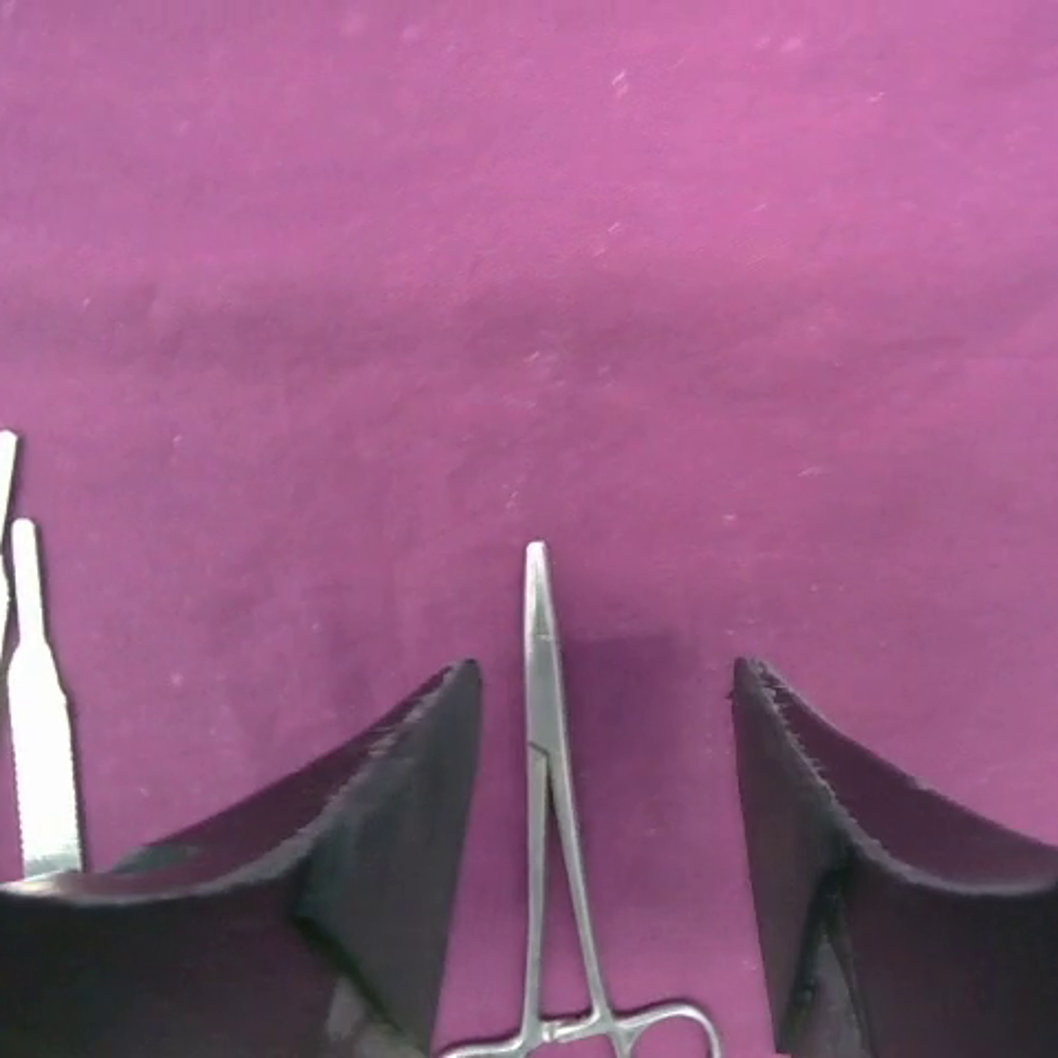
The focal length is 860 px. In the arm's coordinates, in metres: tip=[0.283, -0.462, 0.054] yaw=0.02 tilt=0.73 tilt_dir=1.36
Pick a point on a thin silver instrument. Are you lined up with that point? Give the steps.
Thin silver instrument: at (549, 772)
Where the gripper would land if lowered vertically: (584, 633)
Error right in the image ~ -0.008 m
Error up in the image ~ -0.030 m
Image right, in the arm's axes = (cos(yaw), sin(yaw)) = (cos(0.02), sin(0.02)) = (1.000, 0.020)
Image up, in the arm's axes = (-sin(yaw), cos(yaw)) = (-0.020, 1.000)
Move = error right * image right + error up * image up = -0.008 * (1.000, 0.020) + (-0.030) * (-0.020, 1.000) = (-0.007, -0.030) m
New position = tip + move = (0.283, -0.462) + (-0.007, -0.030) = (0.276, -0.492) m
Length of the move = sqrt((-0.007)**2 + (-0.030)**2) = 0.031 m
Lined up (within 0.02 m)? 0.031 >= 0.02, so no
